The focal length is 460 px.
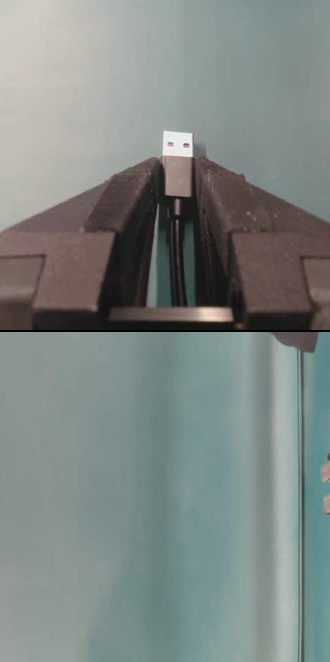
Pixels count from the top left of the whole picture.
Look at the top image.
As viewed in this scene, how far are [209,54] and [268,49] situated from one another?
0.91 inches

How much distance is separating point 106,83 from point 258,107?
57 millimetres

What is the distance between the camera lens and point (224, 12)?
0.184 meters

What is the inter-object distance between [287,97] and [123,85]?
0.202 feet

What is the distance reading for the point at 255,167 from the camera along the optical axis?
164mm

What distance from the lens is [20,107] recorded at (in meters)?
0.168

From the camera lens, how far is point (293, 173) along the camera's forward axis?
0.528 ft

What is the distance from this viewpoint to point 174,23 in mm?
182

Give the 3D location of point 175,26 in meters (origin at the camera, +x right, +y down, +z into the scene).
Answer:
(0.004, -0.055, 0.181)

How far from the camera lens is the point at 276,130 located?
0.549 ft

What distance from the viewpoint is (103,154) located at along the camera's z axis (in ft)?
0.526

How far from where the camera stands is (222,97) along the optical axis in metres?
0.171

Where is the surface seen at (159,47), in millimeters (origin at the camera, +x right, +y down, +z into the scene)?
(-2, -45, 177)

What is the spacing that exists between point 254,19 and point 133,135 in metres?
0.070
